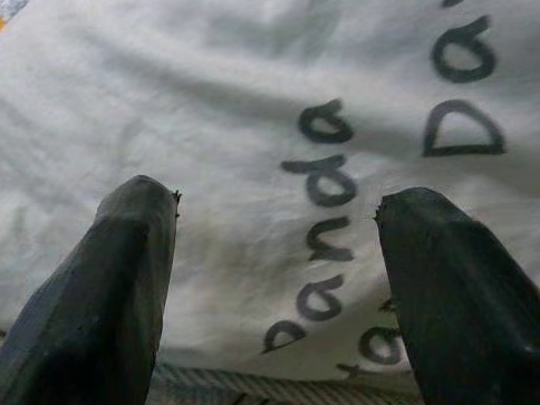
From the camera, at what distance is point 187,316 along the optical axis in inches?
5.65

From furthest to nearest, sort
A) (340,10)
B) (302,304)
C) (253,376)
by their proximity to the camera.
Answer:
1. (253,376)
2. (302,304)
3. (340,10)

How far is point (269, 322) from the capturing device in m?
0.143

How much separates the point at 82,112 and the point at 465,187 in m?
0.114

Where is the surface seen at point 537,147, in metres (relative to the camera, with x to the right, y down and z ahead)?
(0.070, -0.015, 0.124)

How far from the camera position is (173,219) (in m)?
0.106

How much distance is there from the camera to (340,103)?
12.1 cm

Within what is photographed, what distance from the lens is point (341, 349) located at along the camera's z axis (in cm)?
15.0

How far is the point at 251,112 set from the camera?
12.4 centimetres

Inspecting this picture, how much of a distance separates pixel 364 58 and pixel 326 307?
0.240 ft

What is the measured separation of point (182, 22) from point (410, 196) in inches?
3.05

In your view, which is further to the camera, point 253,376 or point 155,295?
point 253,376

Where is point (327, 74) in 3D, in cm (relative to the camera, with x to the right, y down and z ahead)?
(1.5, -3.4, 12.0)

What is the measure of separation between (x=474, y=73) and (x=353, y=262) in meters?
0.061

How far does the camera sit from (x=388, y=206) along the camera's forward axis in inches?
4.40

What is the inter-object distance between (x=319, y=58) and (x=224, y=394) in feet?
0.428

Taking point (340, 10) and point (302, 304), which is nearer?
point (340, 10)

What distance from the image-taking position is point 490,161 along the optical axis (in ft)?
0.409

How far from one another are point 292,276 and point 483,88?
0.238 feet

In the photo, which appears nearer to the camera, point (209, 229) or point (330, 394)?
point (209, 229)

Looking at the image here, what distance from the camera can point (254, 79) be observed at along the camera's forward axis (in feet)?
0.401

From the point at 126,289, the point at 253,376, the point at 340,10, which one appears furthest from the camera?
the point at 253,376

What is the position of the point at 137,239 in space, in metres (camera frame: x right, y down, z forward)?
(-0.021, 0.006, 0.071)
